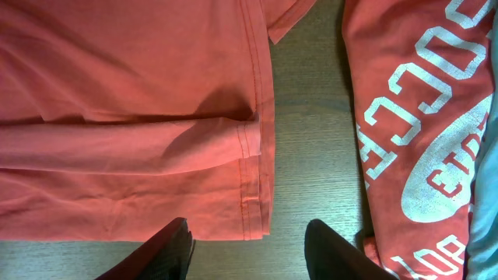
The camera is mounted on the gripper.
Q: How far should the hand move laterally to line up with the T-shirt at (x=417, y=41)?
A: Right: 14.6 centimeters.
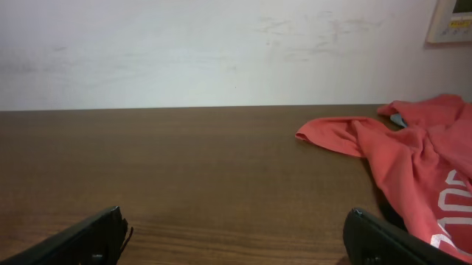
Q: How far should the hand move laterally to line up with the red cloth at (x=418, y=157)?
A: Right: 25.5 centimeters.
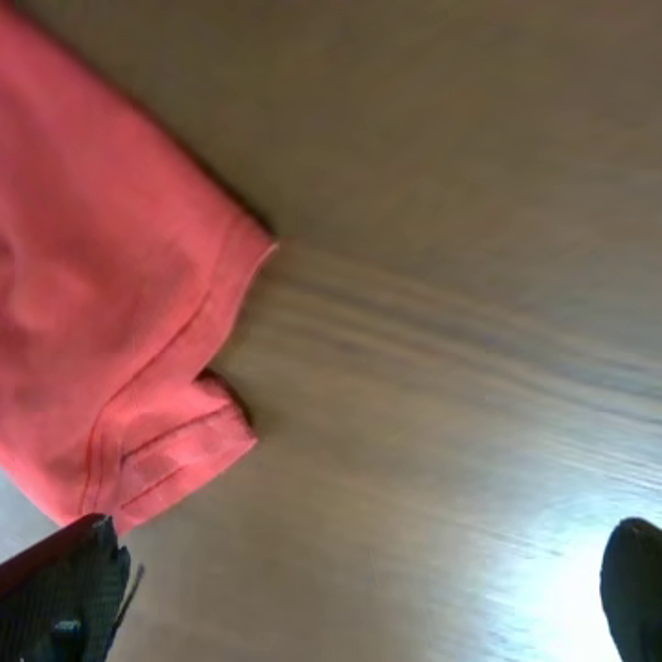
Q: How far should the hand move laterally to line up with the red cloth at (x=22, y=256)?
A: Left: 14.8 centimeters.
